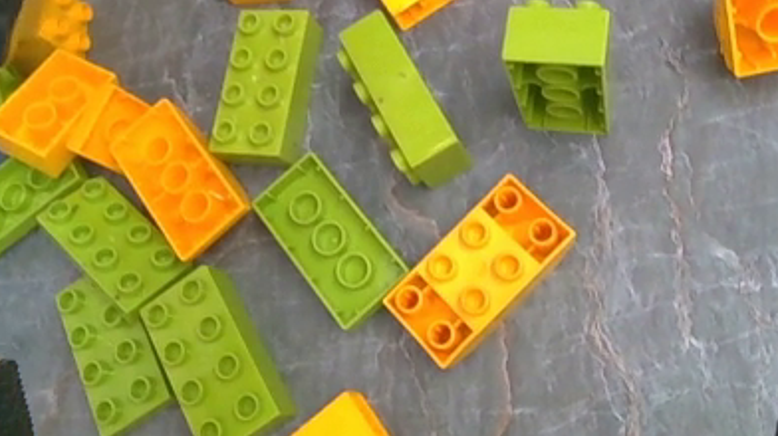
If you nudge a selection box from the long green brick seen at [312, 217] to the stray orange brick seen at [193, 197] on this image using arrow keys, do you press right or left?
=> Left
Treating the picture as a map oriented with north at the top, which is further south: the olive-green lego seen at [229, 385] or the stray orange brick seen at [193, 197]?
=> The olive-green lego
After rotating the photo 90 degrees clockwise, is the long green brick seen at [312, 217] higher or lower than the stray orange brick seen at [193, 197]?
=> Lower
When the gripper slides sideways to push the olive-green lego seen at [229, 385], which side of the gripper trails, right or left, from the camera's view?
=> Right
